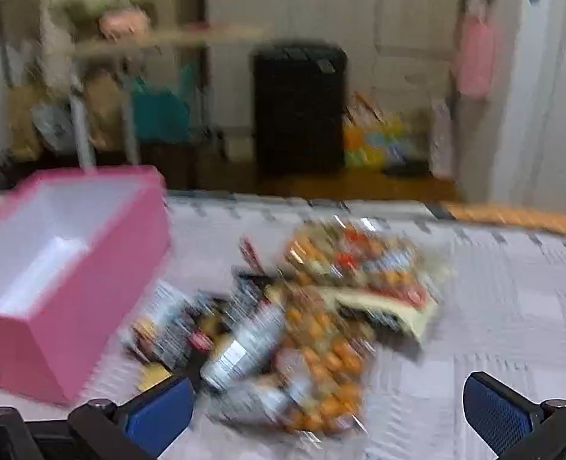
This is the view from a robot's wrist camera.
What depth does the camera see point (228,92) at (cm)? 177.1 cm
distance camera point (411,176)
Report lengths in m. 1.806 m
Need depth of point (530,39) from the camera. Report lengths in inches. 42.6 in
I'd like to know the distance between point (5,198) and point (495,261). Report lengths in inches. 33.6 in
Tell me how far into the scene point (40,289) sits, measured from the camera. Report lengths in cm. 51.3 cm
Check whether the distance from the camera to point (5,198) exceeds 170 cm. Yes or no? No
